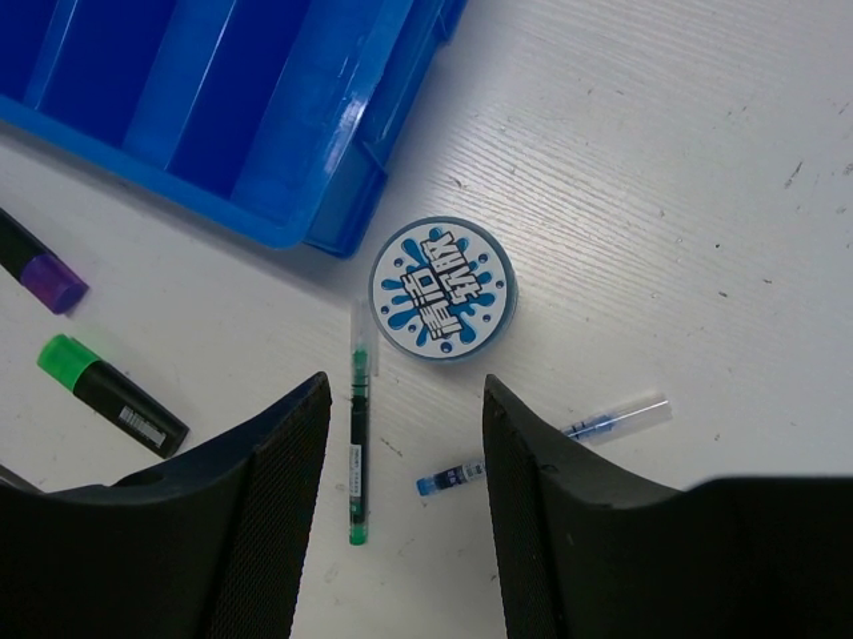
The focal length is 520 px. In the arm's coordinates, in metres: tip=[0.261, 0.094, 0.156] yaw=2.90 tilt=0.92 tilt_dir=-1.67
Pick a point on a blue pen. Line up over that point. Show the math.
Blue pen: pixel (653, 412)
Spot straight below the gripper: (445, 368)
Gap right in the image ≈ 0.101 m
Gap up in the image ≈ -0.026 m
Image right, in the arm's axes = (cos(yaw), sin(yaw)) = (cos(2.90), sin(2.90)) = (-0.971, 0.239)
Image up, in the arm's axes = (-sin(yaw), cos(yaw)) = (-0.239, -0.971)
Move = gap right * image right + gap up * image up = 0.101 * (-0.971, 0.239) + (-0.026) * (-0.239, -0.971) = (-0.092, 0.049) m
Goal = tip + move = (0.261, 0.094) + (-0.092, 0.049) = (0.169, 0.143) m
Distance to move = sqrt((-0.092)^2 + 0.049^2) = 0.104 m
Already lined up (within 0.02 m)? 0.104 >= 0.02, so no
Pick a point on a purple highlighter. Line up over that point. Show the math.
Purple highlighter: pixel (31, 262)
Spot straight below the gripper: (445, 368)
Gap right in the image ≈ -0.271 m
Gap up in the image ≈ 0.059 m
Image right, in the arm's axes = (cos(yaw), sin(yaw)) = (cos(2.90), sin(2.90)) = (-0.971, 0.239)
Image up, in the arm's axes = (-sin(yaw), cos(yaw)) = (-0.239, -0.971)
Move = gap right * image right + gap up * image up = -0.271 * (-0.971, 0.239) + 0.059 * (-0.239, -0.971) = (0.249, -0.122) m
Goal = tip + move = (0.261, 0.094) + (0.249, -0.122) = (0.510, -0.028) m
Distance to move = sqrt(0.249^2 + (-0.122)^2) = 0.277 m
Already lined up (within 0.02 m)? 0.277 >= 0.02, so no
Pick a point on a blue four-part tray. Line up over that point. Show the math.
Blue four-part tray: pixel (256, 112)
Spot straight below the gripper: (445, 368)
Gap right in the image ≈ -0.119 m
Gap up in the image ≈ 0.143 m
Image right, in the arm's axes = (cos(yaw), sin(yaw)) = (cos(2.90), sin(2.90)) = (-0.971, 0.239)
Image up, in the arm's axes = (-sin(yaw), cos(yaw)) = (-0.239, -0.971)
Move = gap right * image right + gap up * image up = -0.119 * (-0.971, 0.239) + 0.143 * (-0.239, -0.971) = (0.081, -0.167) m
Goal = tip + move = (0.261, 0.094) + (0.081, -0.167) = (0.342, -0.073) m
Distance to move = sqrt(0.081^2 + (-0.167)^2) = 0.186 m
Already lined up (within 0.02 m)? 0.186 >= 0.02, so no
